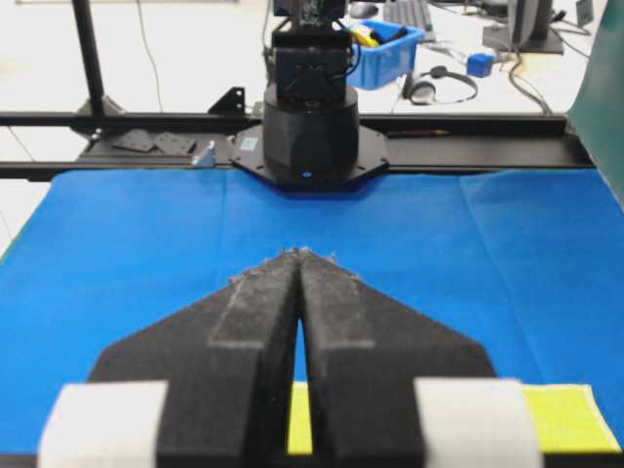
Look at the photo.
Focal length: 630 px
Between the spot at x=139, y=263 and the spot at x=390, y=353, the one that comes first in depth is the spot at x=390, y=353.
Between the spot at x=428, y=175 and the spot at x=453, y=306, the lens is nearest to the spot at x=453, y=306.
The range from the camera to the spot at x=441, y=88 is 1.148 meters.
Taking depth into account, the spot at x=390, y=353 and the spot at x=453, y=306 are 0.528 meters apart.
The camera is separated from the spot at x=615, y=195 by 0.760 meters.
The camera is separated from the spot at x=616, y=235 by 0.695 meters.
